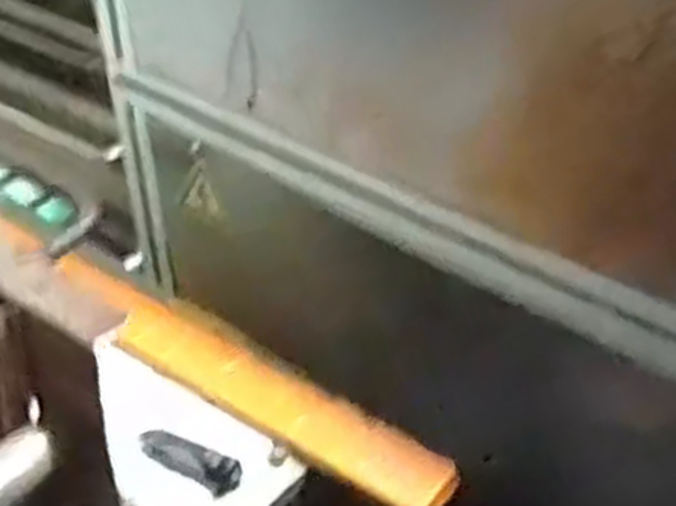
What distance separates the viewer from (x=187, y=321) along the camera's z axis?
549 mm

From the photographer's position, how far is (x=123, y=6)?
0.586 metres

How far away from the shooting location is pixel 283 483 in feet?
1.582

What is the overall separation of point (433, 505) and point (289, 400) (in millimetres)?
88

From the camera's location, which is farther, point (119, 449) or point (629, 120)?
point (119, 449)

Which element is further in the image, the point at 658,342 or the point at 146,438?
the point at 146,438

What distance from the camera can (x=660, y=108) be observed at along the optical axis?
421 millimetres

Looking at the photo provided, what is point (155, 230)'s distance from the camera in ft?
2.234

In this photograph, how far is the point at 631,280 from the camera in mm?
451

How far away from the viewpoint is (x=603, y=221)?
0.453 meters

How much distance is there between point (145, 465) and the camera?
0.493 m

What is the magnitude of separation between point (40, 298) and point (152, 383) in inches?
9.77

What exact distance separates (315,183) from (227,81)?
7.1cm

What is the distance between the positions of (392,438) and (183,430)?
0.100m

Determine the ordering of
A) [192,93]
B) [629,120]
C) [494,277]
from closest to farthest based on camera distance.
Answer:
[629,120] → [494,277] → [192,93]

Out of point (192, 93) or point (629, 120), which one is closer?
point (629, 120)

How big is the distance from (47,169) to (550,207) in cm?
75.8

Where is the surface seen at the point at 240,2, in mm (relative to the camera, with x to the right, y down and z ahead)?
(-49, -125, 526)

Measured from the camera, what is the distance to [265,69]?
0.535 meters

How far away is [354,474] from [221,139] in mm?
213

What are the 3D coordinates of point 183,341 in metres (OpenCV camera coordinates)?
(-0.078, 0.044, 0.535)

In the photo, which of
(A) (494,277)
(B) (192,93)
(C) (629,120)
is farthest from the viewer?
(B) (192,93)

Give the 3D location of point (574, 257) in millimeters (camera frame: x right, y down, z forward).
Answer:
(105, 2, 466)
